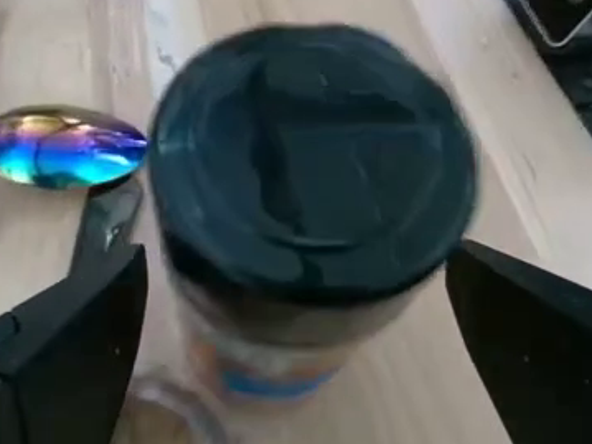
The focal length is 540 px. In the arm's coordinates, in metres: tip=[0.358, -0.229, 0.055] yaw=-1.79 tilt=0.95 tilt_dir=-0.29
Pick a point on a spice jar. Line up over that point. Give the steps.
Spice jar: at (309, 220)
Going straight down, the gripper lands at: (292, 258)
Offset right in the picture ≈ -0.005 m (measured in the arm's xy plane; from this camera angle, the point appears right of the landing spot)
Offset up in the picture ≈ -0.013 m (measured in the arm's xy plane; from this camera angle, the point appears above the landing spot)
Picture right, in the arm's axes = (cos(yaw), sin(yaw)) = (cos(-1.79), sin(-1.79)) = (-0.217, -0.976)
Picture up, in the arm's axes = (-sin(yaw), cos(yaw)) = (0.976, -0.217)
Move = offset right · picture right + offset up · picture up = -0.005 · (-0.217, -0.976) + (-0.013) · (0.976, -0.217) = (-0.012, 0.008) m
Target = tip + move = (0.358, -0.229) + (-0.012, 0.008) = (0.346, -0.221) m
Distance to move = √((-0.012)² + 0.008²) = 0.014 m
Lined up to begin with (within 0.02 m)? 0.014 < 0.02, so yes
